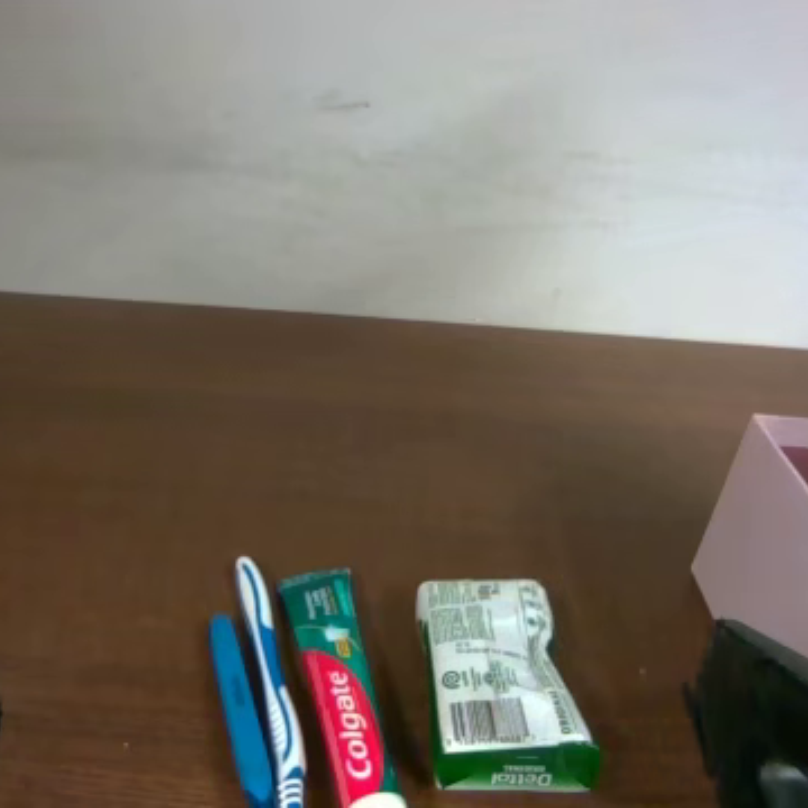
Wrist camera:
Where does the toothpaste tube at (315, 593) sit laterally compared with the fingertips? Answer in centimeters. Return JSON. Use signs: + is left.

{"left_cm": 1.6}

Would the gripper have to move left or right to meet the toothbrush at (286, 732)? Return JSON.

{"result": "left"}

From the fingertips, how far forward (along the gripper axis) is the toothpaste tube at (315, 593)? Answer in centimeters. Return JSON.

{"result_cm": 18.6}

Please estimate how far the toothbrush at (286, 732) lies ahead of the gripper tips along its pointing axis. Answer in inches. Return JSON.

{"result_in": 4.5}

